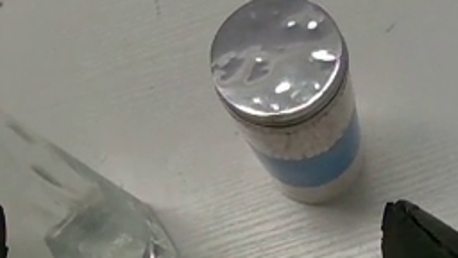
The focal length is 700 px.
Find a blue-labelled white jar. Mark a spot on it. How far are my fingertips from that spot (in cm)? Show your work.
Where the fingertips would meet: at (192, 214), depth ≈ 14.9 cm
Blue-labelled white jar: at (279, 54), depth ≈ 29.2 cm
Ahead = object depth - fingertip depth = 29.2 - 14.9 = 14.3 cm
Right of the fingertips ≈ 3.0 cm
Down from the fingertips ≈ -5.0 cm
Straight-line distance = √(ahead² + right² + down²) = √(14.3² + 3.0² + (-5.0)²) = 15.4 cm
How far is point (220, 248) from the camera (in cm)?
42.6
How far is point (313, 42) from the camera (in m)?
0.290
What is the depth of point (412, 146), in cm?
41.8
